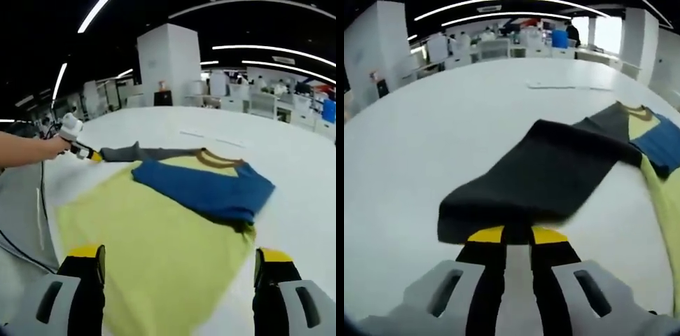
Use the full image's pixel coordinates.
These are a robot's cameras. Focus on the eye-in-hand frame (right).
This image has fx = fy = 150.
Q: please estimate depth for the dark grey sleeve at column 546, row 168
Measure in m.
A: 0.166 m
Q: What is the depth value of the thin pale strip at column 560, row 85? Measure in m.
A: 0.347 m
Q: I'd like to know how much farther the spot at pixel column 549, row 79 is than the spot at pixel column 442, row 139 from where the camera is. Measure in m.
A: 0.163 m
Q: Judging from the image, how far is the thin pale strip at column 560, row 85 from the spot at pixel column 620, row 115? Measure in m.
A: 0.185 m
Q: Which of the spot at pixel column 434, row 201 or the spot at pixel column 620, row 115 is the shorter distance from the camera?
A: the spot at pixel column 434, row 201
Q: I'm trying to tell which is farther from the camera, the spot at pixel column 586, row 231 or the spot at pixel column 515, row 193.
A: the spot at pixel column 515, row 193
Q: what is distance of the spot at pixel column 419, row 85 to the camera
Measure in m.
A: 0.559 m
